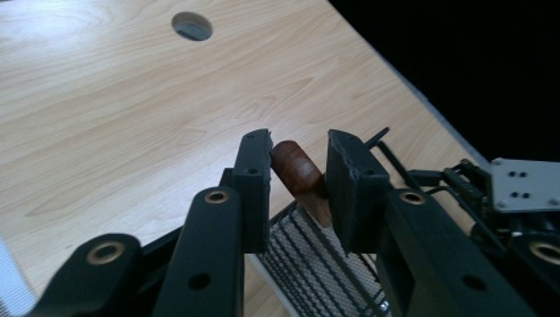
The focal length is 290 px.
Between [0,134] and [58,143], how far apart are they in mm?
40

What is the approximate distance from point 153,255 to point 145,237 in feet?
0.63

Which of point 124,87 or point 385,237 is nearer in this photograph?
point 385,237

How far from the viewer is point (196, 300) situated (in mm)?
47

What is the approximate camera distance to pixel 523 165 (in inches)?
10.59

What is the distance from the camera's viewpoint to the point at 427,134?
0.42m

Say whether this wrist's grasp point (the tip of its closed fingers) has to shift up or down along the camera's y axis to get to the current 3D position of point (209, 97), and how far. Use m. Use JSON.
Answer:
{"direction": "up", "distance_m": 0.070}

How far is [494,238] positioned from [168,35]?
411 millimetres

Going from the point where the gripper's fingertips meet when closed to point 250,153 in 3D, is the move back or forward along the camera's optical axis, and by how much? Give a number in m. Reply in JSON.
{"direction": "back", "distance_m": 0.019}

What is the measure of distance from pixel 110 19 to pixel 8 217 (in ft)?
0.75

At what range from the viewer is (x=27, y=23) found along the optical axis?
0.28m

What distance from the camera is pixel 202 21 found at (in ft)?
1.20

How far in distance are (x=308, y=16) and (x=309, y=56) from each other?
87 millimetres

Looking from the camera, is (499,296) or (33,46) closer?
(499,296)

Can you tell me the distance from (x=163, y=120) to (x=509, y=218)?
346mm

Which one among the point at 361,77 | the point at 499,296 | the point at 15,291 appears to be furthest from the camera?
the point at 361,77

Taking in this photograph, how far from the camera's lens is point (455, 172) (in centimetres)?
34.1

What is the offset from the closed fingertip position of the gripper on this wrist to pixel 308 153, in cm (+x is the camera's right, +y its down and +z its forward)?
(2.3, -0.8, 21.9)

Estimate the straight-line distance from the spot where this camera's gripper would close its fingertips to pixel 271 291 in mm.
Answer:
183

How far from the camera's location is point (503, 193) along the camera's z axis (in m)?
0.27

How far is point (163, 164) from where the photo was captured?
26.8cm

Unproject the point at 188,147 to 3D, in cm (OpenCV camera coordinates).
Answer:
(-9.1, -1.1, 28.4)

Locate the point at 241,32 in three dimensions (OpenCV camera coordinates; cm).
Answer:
(-5.2, -16.8, 38.0)

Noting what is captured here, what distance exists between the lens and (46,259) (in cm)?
20.8

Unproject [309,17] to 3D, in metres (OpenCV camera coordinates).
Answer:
(0.046, -0.220, 0.446)

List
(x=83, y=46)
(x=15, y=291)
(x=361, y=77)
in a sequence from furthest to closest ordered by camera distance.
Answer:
(x=361, y=77), (x=83, y=46), (x=15, y=291)

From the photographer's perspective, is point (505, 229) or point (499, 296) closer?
point (499, 296)
